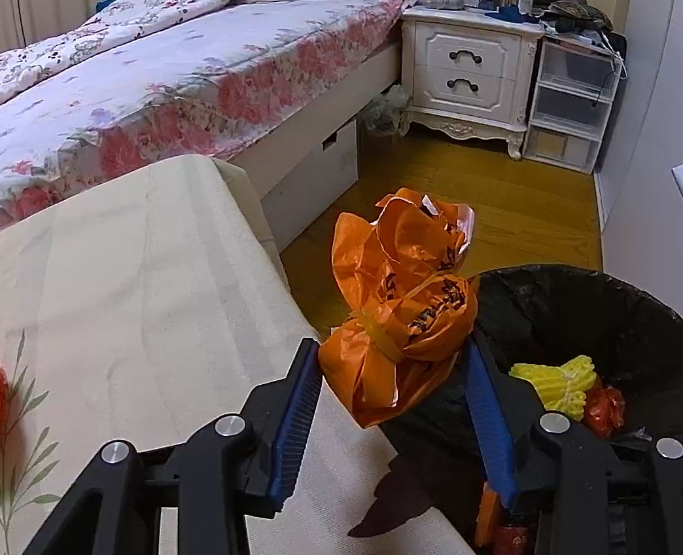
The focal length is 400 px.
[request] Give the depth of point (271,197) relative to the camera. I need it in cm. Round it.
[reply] 101 cm
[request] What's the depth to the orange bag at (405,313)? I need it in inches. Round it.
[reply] 4 in
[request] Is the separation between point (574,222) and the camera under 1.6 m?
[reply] Yes
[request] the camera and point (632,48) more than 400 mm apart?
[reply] Yes
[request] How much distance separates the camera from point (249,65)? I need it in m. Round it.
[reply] 0.73 m
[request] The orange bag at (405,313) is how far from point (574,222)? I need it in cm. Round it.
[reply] 134 cm
